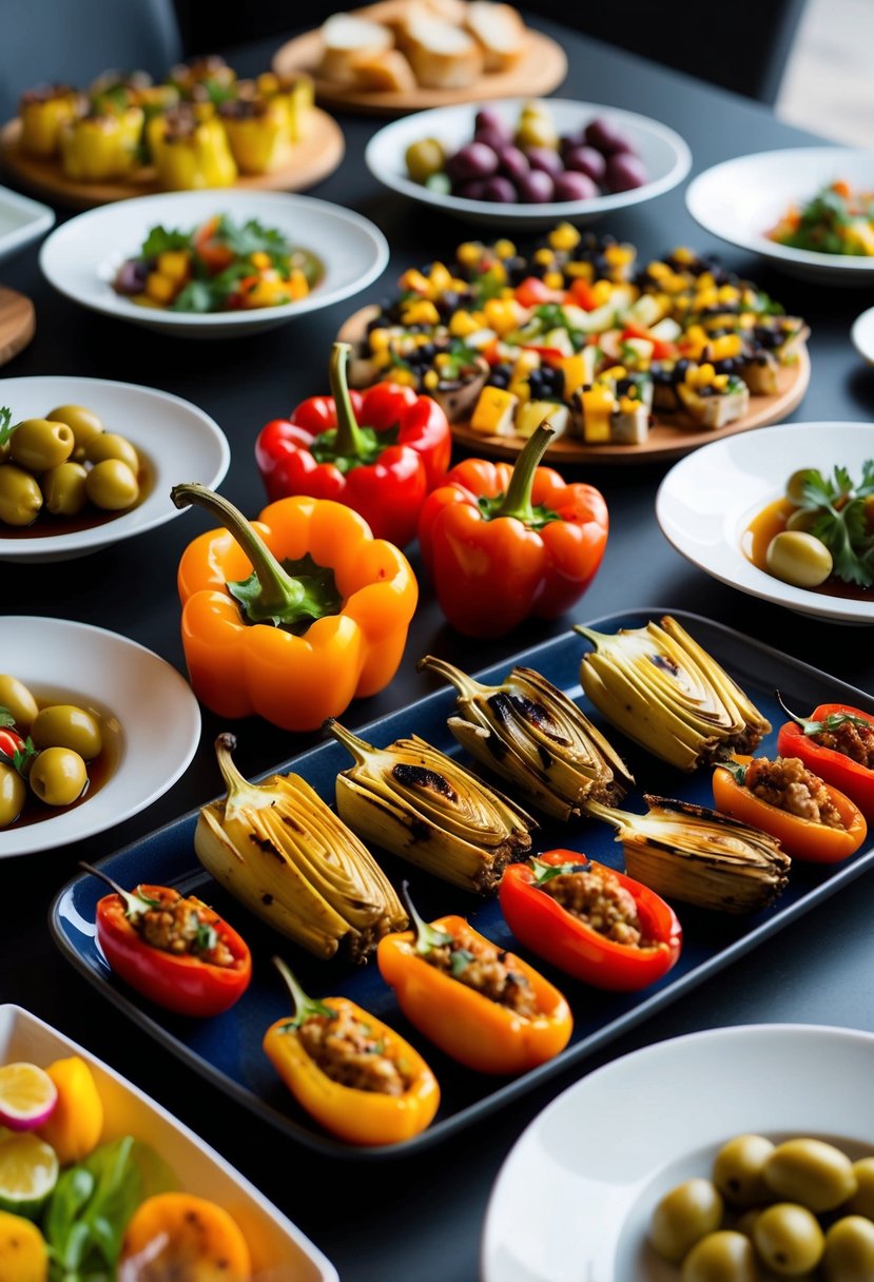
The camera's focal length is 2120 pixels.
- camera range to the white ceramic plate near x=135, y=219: 51.2 in
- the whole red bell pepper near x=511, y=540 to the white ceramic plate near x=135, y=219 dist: 17.4 in
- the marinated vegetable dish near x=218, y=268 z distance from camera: 48.6 in
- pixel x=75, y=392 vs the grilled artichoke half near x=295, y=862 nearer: the grilled artichoke half near x=295, y=862
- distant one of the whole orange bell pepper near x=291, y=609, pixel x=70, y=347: pixel x=70, y=347
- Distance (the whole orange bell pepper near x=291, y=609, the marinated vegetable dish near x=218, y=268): 14.0 in
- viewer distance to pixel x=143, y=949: 31.2 in
